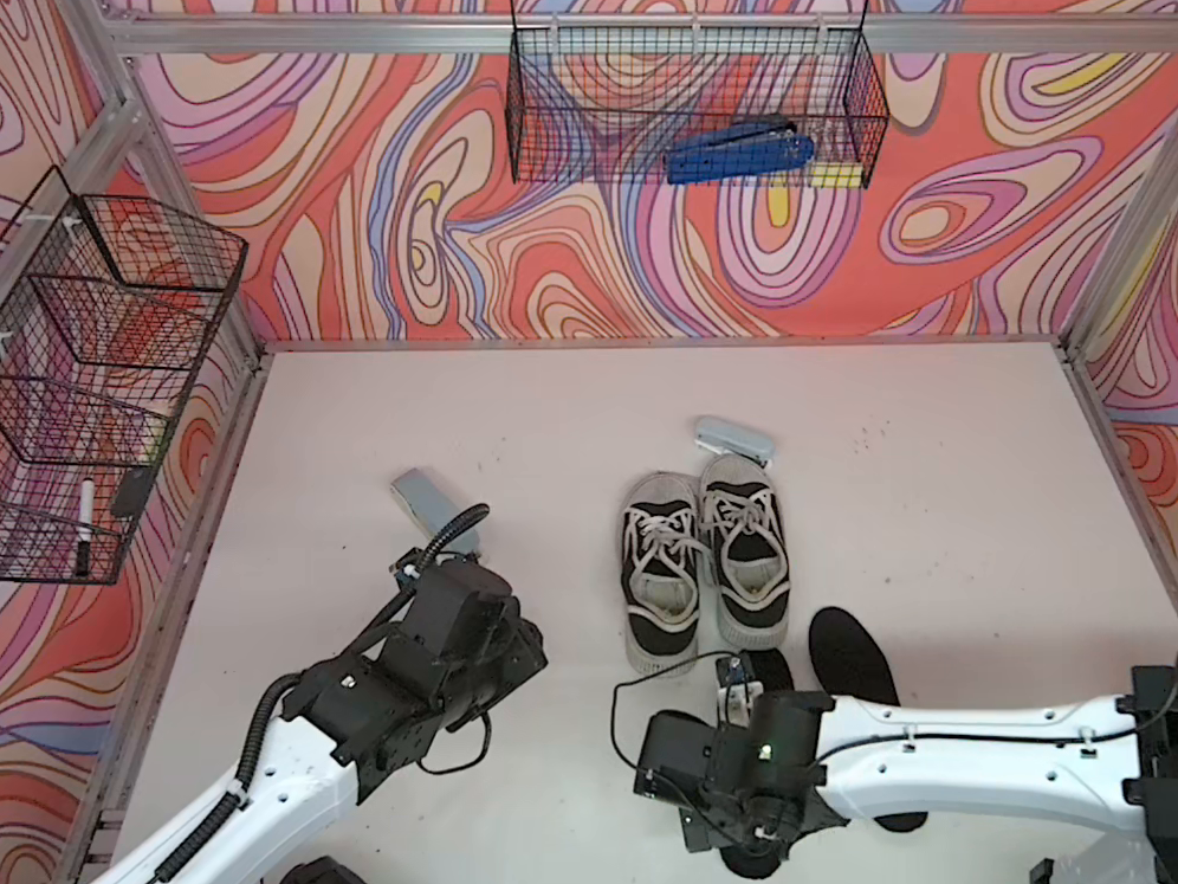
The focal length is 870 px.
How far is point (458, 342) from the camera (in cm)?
125.7
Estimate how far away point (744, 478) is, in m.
1.042
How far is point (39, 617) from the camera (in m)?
0.837
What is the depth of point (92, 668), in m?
0.922
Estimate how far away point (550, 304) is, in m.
1.214
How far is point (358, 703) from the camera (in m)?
0.555
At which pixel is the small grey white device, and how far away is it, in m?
(750, 444), 1.062 m
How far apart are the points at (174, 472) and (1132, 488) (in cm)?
121.9
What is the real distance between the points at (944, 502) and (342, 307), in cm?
84.2
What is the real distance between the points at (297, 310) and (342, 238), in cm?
15.1
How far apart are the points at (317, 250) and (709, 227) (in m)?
0.517
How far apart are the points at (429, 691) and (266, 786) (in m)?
0.121
